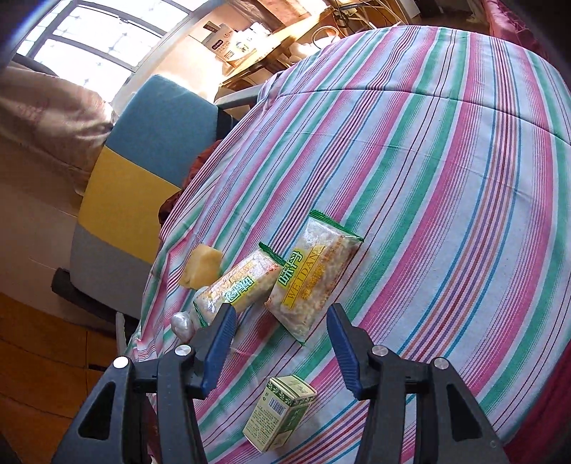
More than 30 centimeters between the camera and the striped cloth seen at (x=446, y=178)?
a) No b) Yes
a
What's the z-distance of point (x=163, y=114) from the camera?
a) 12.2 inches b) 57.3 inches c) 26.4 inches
c
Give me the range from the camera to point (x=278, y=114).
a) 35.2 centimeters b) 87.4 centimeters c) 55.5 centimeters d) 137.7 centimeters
a
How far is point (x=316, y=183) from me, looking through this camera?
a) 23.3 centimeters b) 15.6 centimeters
a
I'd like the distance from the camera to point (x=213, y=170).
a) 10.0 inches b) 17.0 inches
b
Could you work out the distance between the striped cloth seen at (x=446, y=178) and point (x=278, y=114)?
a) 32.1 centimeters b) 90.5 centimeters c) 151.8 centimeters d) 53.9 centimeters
a
